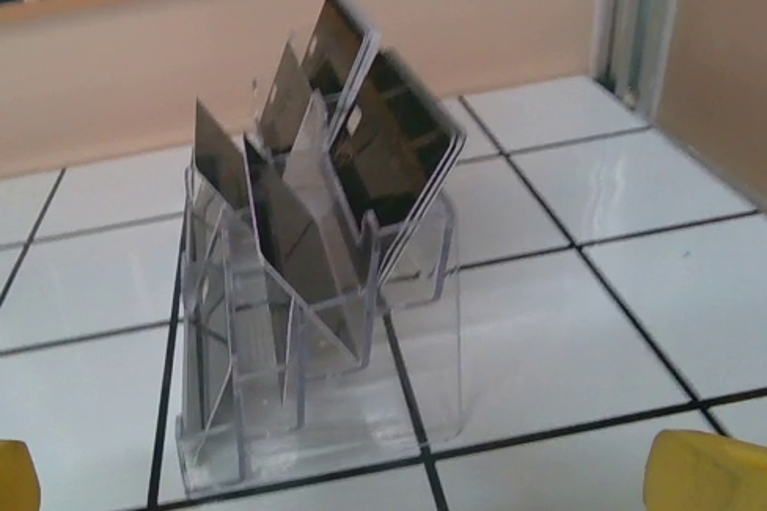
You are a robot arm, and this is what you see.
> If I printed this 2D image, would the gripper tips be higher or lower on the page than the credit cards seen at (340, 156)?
lower
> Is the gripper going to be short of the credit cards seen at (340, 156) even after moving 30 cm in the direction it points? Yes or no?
no
